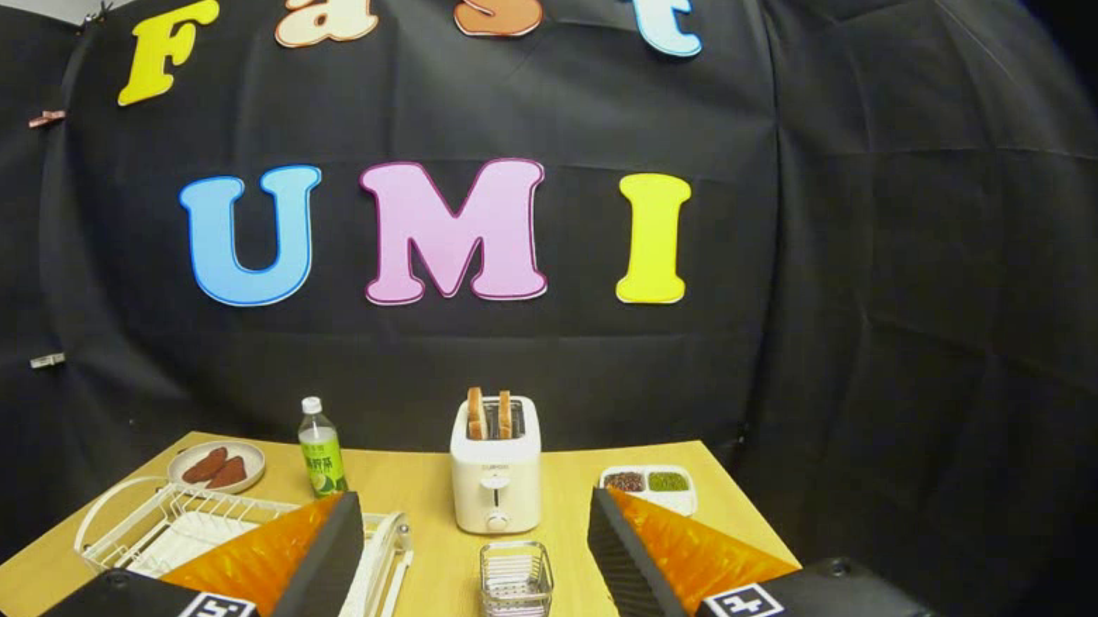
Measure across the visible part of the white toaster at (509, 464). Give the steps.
True size ≈ 10.9 cm
Opposite edges: (454, 465), (540, 464)
Size in the image = √((540 − 454)² + (465 − 464)²) = 86 px
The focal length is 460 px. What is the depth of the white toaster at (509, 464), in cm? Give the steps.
Distance from the camera = focal length × true size / size in the image = 460 × 10.9 / 86 = 58.3 cm
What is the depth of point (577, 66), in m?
0.800
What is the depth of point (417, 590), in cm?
47.1
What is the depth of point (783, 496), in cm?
89.7
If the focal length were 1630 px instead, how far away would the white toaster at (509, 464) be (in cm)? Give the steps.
Distance from the camera = focal length × true size / size in the image = 1630 × 10.9 / 86 = 206.6 cm
